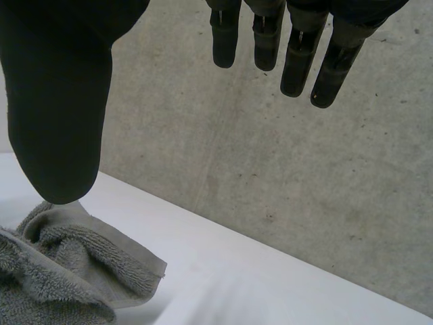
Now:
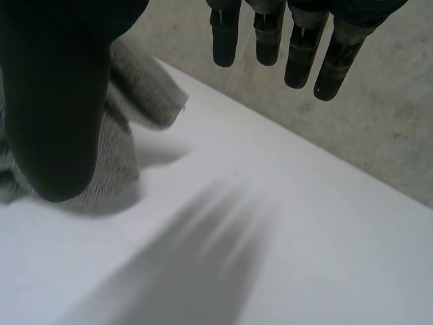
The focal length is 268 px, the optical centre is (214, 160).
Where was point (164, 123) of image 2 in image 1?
[147, 296]
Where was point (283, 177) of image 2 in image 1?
[261, 307]
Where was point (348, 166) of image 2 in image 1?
[318, 272]
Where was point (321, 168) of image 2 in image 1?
[294, 283]
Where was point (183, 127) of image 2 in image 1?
hidden
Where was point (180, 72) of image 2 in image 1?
[149, 194]
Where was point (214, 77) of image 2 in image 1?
[181, 197]
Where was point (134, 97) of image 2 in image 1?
[119, 280]
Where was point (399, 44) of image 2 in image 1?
[333, 163]
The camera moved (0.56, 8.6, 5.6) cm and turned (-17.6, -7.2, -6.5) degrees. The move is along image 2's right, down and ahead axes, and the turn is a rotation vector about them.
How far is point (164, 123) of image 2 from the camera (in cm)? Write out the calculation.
In image 1: (147, 296)
Lens distortion: small
Without the rotation = (147, 296) rotated by (17.6, 7.2, 6.5) degrees = (178, 197)
Shift in y = 197 - 123 = 74 px
Pixels from centre = 197 - 160 = 37 px
Depth = (focal length · move down - pixels from centre · move ahead) / shift = (268 · 8.6 - 37 · 5.6) / 74 = (2304.8 - 207.2) / 74 = 2097.6 / 74 = 28.3 cm
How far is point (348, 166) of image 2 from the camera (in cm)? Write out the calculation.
In image 1: (318, 272)
Lens distortion: small
Without the rotation = (318, 272) rotated by (17.6, 7.2, 6.5) degrees = (340, 200)
Shift in y = 200 - 166 = 34 px
Pixels from centre = 200 - 160 = 40 px
Depth = (focal length · move down - pixels from centre · move ahead) / shift = (268 · 8.6 - 40 · 5.6) / 34 = (2304.8 - 224) / 34 = 2080.8 / 34 = 61.2 cm
